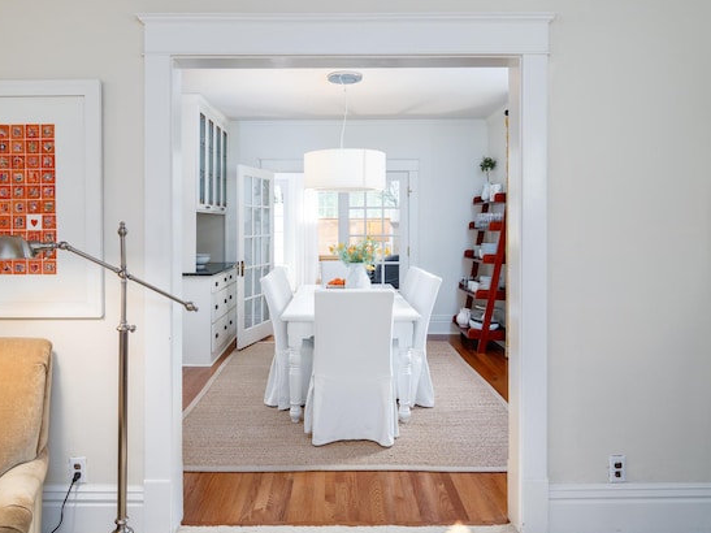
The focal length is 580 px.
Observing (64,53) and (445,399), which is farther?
(445,399)

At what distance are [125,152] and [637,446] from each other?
7.61 ft

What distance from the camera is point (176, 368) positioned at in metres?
2.28

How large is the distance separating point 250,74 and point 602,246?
326 centimetres

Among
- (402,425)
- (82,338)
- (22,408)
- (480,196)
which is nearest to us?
(22,408)

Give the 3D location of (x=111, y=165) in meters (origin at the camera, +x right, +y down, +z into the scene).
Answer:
(-0.95, -0.39, 2.21)

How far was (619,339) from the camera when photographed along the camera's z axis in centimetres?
232

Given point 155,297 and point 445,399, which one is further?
point 445,399

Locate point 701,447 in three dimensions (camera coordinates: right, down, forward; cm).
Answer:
(137, 72, 234)

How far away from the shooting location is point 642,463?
2.33m

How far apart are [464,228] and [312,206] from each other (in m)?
1.81

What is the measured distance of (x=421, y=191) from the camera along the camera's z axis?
21.5 feet

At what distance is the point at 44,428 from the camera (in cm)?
200

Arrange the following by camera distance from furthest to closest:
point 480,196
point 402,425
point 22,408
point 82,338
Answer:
point 480,196
point 402,425
point 82,338
point 22,408

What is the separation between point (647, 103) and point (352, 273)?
234 cm

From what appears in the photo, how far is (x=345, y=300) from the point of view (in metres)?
3.10

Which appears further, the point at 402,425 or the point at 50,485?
the point at 402,425

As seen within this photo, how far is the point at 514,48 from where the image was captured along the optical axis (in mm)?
2233

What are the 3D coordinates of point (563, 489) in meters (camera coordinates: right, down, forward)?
(0.82, 0.88, 2.31)

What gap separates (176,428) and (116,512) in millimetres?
396

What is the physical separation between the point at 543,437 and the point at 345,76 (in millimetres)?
3284

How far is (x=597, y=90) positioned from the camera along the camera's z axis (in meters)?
2.28

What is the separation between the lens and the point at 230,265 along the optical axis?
5.88m
